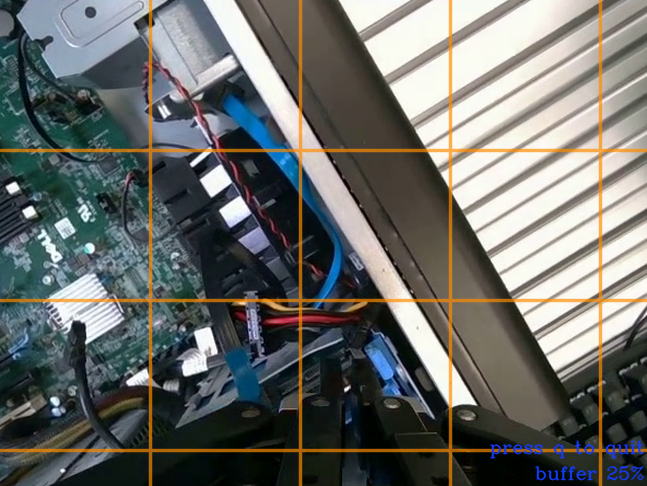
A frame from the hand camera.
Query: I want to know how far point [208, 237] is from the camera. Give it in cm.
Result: ~18.5 centimetres.
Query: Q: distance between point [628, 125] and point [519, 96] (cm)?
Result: ~9.5 centimetres.
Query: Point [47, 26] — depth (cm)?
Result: ~23.4 centimetres.
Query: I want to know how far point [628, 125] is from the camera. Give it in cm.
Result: ~35.9 centimetres.
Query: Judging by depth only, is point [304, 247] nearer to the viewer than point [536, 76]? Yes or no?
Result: Yes.
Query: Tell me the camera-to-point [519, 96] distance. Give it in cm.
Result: ~35.4 centimetres.
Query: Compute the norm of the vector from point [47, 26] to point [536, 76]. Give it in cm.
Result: ~34.7 centimetres.
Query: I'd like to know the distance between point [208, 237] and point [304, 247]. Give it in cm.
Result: ~6.5 centimetres.
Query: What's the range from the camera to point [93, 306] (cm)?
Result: ~31.9 centimetres.
